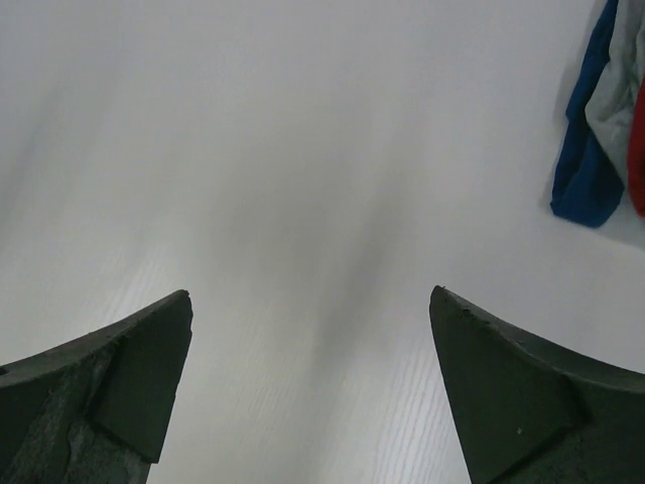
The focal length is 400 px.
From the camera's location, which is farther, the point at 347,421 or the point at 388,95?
the point at 388,95

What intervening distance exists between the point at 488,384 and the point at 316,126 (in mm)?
275

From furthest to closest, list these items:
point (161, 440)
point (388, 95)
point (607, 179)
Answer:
1. point (388, 95)
2. point (607, 179)
3. point (161, 440)

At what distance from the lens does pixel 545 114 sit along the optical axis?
31.9cm

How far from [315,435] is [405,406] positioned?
0.071 meters

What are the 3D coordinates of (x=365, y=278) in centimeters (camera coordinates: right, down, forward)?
(3.4, 2.6, 31.0)

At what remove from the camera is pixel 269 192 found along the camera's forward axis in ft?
1.079

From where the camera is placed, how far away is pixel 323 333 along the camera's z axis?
0.306 metres

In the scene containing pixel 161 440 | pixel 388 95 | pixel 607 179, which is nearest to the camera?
pixel 161 440

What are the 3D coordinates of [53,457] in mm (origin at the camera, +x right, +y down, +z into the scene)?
(-48, 38, 69)

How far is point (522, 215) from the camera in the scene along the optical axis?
1.008 ft

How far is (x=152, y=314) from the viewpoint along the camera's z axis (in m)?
0.113

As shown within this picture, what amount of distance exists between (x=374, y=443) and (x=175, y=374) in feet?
0.691

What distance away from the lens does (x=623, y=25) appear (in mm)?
290

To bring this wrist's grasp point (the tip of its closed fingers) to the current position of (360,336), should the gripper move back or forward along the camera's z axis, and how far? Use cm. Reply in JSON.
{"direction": "forward", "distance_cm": 15.4}

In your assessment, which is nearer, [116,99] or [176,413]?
[176,413]

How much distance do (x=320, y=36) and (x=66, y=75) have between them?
0.241 metres

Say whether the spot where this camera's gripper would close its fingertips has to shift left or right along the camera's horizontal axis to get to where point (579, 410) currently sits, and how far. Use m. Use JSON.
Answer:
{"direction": "right", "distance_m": 0.048}

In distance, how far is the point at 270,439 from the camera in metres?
0.298

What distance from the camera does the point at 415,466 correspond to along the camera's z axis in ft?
0.937

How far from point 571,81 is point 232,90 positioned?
0.939 feet

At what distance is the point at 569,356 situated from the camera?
0.087 meters

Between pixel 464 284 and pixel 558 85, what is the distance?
18.5 centimetres

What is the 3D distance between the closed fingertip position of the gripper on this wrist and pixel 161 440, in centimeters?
6.7

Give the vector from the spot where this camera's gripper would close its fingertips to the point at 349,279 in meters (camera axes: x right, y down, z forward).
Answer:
(0.025, 0.007, 0.162)

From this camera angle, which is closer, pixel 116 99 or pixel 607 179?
pixel 607 179

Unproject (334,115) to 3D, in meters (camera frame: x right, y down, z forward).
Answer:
(0.010, -0.110, 0.335)
